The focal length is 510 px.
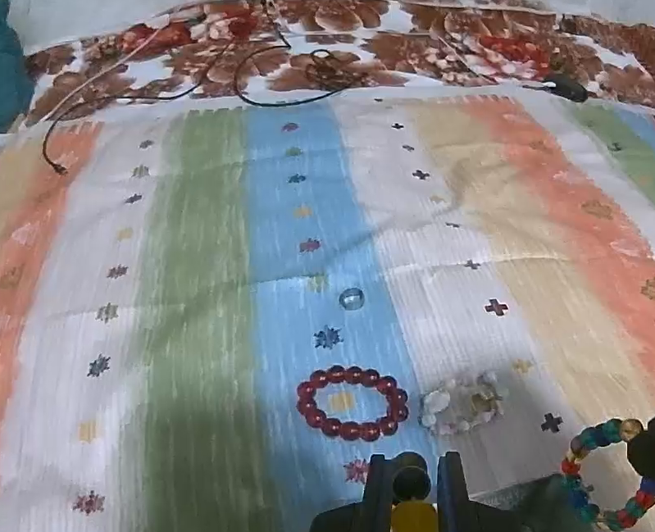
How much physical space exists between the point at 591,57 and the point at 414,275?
772mm

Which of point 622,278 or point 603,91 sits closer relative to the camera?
point 622,278

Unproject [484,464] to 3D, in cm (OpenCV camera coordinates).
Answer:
(10.4, 13.2, 30.5)

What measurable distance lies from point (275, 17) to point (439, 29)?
1.042 feet

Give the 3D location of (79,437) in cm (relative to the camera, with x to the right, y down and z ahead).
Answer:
(-18.6, 11.5, 32.2)

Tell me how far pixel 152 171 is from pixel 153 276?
191mm

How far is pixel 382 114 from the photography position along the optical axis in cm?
69.3

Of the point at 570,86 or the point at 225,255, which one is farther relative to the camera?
the point at 570,86

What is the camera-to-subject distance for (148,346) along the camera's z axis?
1.264 feet

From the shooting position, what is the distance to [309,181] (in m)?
0.561

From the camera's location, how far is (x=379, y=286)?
43.3 cm

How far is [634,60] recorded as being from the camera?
2.922 feet

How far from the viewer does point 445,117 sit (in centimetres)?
69.1

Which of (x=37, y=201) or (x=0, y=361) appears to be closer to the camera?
(x=0, y=361)

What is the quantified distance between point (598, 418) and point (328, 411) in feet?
0.659

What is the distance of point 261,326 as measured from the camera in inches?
15.80

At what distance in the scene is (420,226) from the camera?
49.3cm
